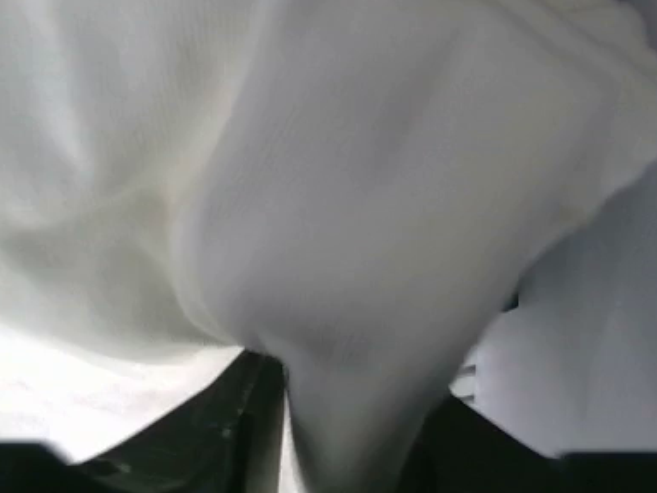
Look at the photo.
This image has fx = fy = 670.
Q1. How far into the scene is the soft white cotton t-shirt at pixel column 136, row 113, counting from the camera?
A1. about 10.9 cm

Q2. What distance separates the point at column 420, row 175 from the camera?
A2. about 10.1 cm

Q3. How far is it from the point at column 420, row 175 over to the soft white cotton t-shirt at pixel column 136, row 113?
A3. about 4.7 cm

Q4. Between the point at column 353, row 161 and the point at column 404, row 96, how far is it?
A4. about 1.2 cm

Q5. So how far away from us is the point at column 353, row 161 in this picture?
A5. about 10.0 cm

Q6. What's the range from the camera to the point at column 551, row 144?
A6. about 10.2 cm

